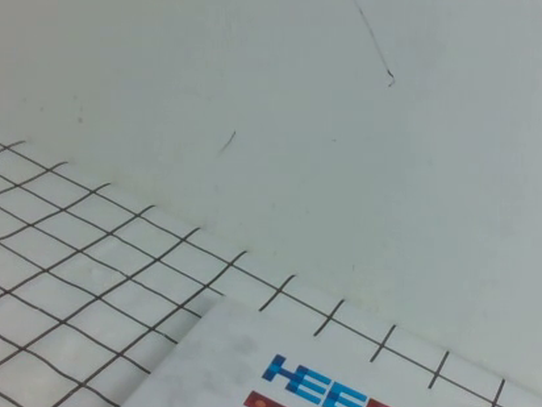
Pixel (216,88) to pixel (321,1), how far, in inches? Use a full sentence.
distance from pixel (216,88) to pixel (321,1) is roughly 5 in

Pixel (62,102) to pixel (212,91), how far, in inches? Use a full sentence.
distance from pixel (62,102) to pixel (212,91) is roughly 6 in

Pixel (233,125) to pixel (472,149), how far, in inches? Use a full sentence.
distance from pixel (233,125) to pixel (472,149) is roughly 8 in

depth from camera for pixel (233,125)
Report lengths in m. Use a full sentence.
The z-distance from the camera to pixel (233,125) is 0.65 m.

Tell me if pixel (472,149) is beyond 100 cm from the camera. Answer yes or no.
no

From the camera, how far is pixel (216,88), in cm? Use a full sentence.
The distance between the lens and pixel (216,88) is 64 cm.

